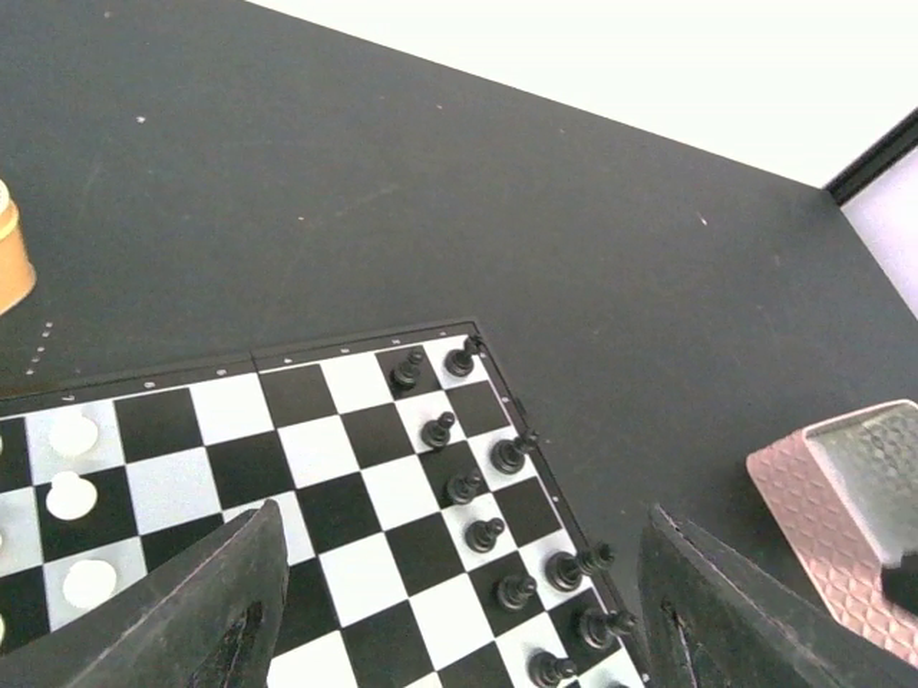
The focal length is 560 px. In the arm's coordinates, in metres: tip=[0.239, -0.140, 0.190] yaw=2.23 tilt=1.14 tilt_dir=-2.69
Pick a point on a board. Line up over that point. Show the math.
Board: pixel (310, 429)
Where the gripper would land: (289, 669)
Offset right in the picture: about -0.010 m (measured in the arm's xy plane; from this camera angle, the point appears right of the landing spot)
Offset up in the picture: about 0.104 m
Picture right, in the arm's axes = (cos(yaw), sin(yaw)) = (cos(2.23), sin(2.23)) = (-0.612, 0.790)
Picture up, in the arm's axes = (-sin(yaw), cos(yaw)) = (-0.790, -0.612)
Move = offset right * picture right + offset up * picture up = -0.010 * (-0.612, 0.790) + 0.104 * (-0.790, -0.612) = (-0.076, -0.072) m
Goal = tip + move = (0.239, -0.140) + (-0.076, -0.072) = (0.163, -0.212) m
Length of the move = sqrt((-0.076)^2 + (-0.072)^2) = 0.105 m
Already lined up (within 0.02 m)? 0.105 >= 0.02, so no
